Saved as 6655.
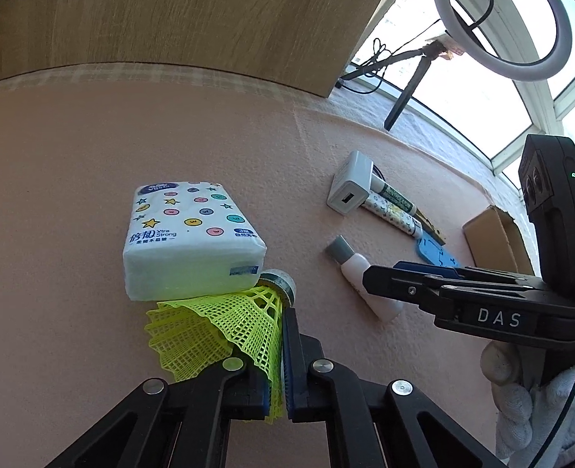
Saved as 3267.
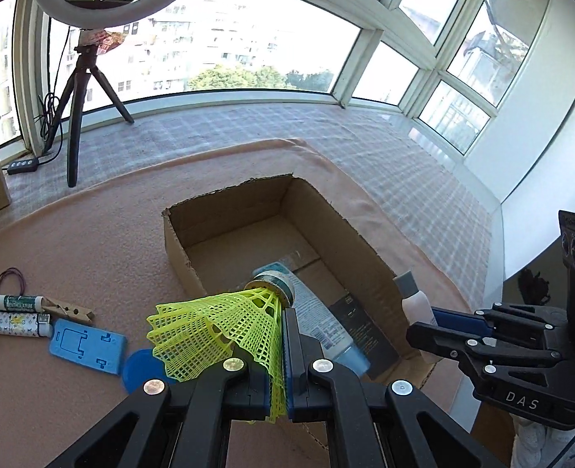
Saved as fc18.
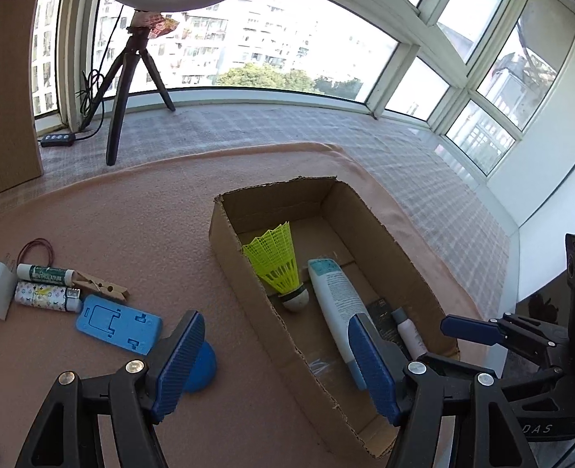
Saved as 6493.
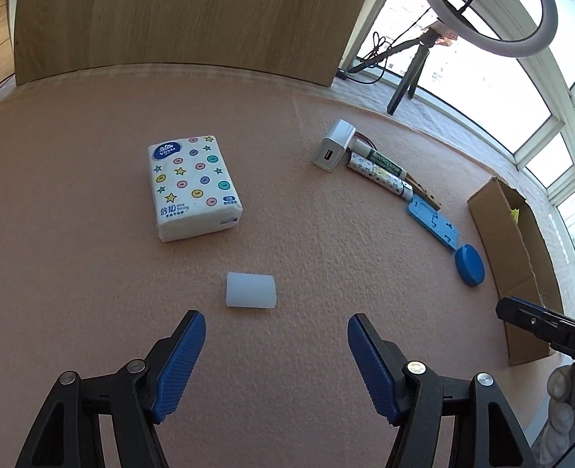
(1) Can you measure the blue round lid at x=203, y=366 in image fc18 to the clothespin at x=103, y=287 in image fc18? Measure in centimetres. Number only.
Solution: 11.4
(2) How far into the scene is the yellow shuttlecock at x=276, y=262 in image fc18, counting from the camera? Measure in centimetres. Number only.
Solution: 22.4
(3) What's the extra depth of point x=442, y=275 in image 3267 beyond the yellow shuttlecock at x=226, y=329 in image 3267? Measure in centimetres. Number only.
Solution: 30.5
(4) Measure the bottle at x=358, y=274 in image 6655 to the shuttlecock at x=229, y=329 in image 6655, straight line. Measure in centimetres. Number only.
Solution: 11.1
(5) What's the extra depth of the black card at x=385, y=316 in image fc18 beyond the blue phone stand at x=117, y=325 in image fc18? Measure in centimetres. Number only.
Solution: 10.1
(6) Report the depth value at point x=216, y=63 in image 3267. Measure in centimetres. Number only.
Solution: 48.2
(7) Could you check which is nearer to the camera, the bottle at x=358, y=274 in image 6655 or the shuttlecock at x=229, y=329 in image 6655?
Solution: shuttlecock
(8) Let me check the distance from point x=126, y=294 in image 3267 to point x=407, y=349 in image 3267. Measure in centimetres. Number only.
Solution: 30.7
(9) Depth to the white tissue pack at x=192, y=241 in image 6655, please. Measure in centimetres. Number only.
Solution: 8.9
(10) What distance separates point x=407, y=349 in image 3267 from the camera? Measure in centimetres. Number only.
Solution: 25.0
